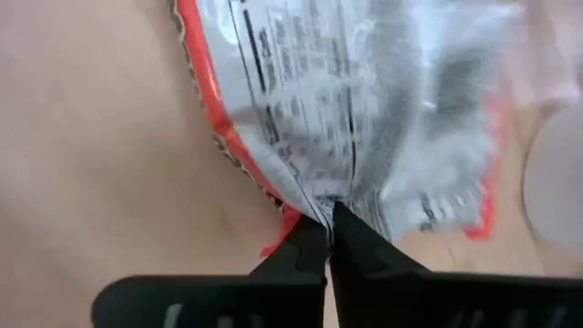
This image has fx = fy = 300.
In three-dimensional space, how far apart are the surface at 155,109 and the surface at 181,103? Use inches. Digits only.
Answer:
0.4
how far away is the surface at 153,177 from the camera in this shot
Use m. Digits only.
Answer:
0.103
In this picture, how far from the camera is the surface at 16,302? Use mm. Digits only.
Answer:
92
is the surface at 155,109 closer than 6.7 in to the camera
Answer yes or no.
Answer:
yes
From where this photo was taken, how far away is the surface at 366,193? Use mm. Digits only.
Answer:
119
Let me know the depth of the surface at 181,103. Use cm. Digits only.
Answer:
10.5
